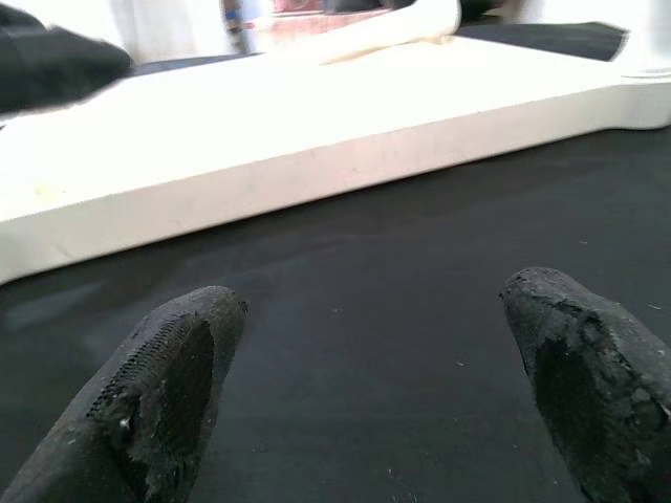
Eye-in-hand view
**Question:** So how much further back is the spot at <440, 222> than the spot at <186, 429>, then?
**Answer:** Just about 17.9 cm.

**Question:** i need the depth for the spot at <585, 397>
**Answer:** It's roughly 6.8 cm from the lens.

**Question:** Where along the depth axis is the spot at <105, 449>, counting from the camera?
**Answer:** Roughly 5.7 cm.

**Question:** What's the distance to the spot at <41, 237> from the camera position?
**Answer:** Approximately 22.8 cm.

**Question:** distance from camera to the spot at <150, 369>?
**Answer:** That's 6.4 cm.

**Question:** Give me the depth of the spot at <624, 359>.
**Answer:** Approximately 6.3 cm.

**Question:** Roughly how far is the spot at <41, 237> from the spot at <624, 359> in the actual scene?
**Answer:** That's roughly 26.1 cm.

